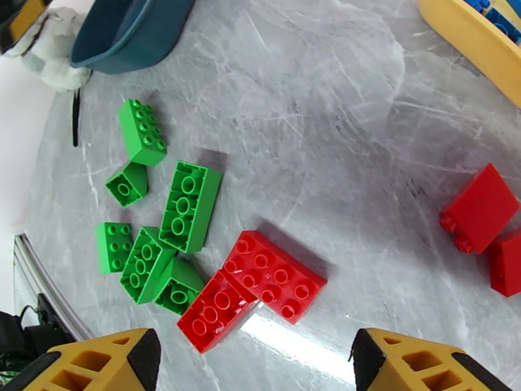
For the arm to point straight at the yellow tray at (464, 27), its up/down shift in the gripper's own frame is 127 millimeters up.
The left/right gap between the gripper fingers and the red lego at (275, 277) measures 12 millimeters to the right.
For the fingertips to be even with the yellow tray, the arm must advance 85 millimeters.
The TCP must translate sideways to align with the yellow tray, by 123 millimeters to the right.
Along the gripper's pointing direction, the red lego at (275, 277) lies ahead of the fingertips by 76 millimeters.
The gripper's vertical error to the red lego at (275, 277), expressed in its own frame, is 36 millimeters down.
